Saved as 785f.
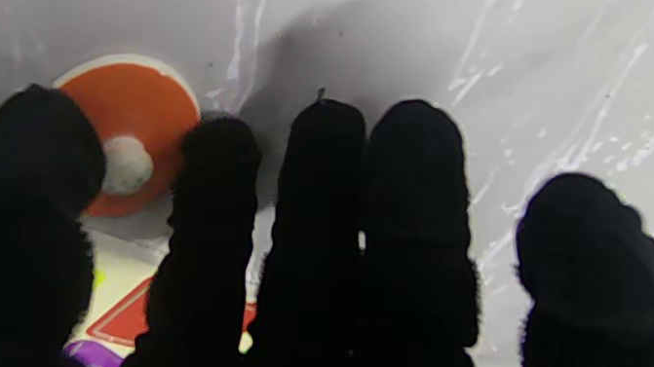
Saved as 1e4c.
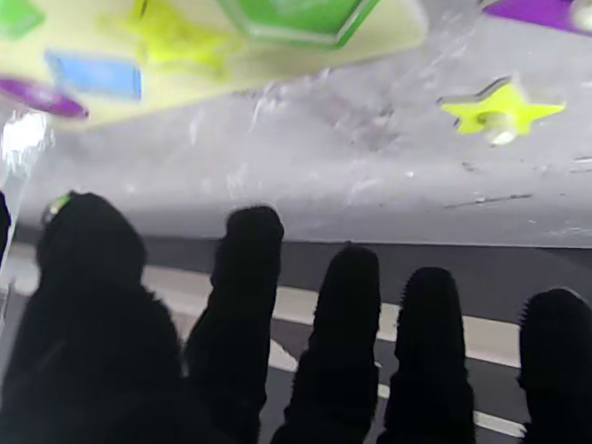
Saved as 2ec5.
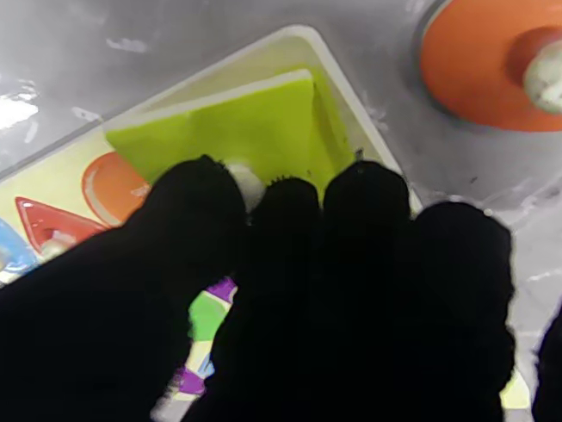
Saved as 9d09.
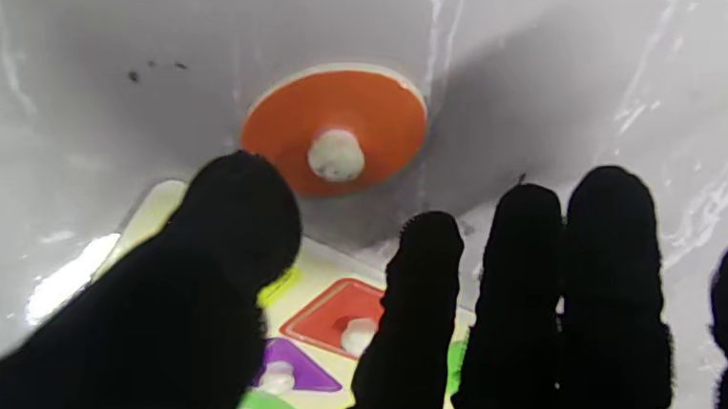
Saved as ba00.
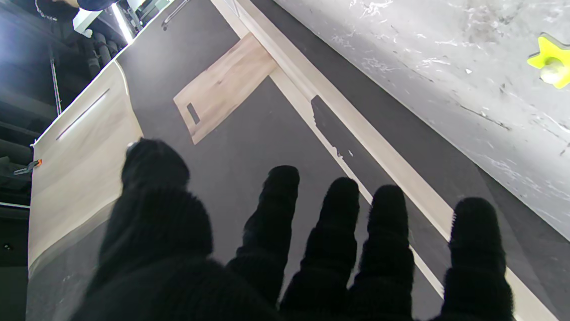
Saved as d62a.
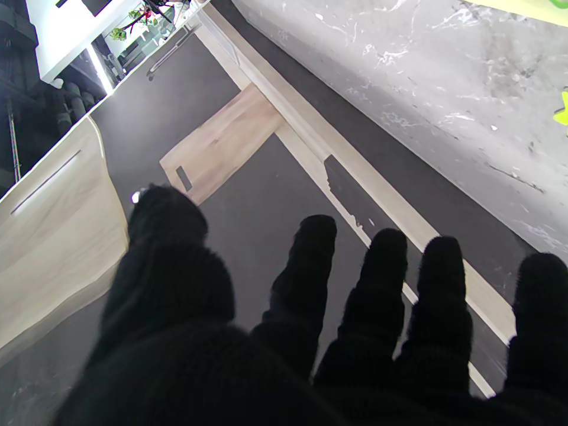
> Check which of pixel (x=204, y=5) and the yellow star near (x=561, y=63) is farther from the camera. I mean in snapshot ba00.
Pixel (x=204, y=5)
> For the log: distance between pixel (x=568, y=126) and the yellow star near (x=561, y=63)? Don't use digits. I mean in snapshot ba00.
Six centimetres
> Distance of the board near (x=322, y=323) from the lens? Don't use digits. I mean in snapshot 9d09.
Twenty-one centimetres
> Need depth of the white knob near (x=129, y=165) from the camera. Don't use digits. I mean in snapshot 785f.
Eleven centimetres
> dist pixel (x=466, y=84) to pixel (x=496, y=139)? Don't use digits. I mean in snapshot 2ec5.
Two centimetres
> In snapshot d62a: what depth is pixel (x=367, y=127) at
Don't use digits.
Fifty-two centimetres
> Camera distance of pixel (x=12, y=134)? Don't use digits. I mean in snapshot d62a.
Two hundred nine centimetres
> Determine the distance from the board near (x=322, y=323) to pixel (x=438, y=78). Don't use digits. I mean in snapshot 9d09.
Eleven centimetres
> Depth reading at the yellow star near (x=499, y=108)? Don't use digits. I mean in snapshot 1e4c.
Eighteen centimetres
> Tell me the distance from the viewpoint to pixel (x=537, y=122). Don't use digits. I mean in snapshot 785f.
Fifteen centimetres
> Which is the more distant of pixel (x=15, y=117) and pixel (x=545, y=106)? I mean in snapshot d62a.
Pixel (x=15, y=117)
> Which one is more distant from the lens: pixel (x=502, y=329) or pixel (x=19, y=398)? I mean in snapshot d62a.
Pixel (x=19, y=398)
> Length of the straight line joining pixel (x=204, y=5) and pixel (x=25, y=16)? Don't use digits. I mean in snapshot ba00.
Two hundred seven centimetres
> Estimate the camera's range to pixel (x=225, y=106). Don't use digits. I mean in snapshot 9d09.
Fourteen centimetres
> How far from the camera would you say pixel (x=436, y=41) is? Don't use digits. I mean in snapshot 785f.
Twelve centimetres
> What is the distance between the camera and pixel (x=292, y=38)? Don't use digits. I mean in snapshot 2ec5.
Eleven centimetres
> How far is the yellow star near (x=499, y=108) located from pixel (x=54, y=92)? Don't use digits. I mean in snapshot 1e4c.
Twenty centimetres
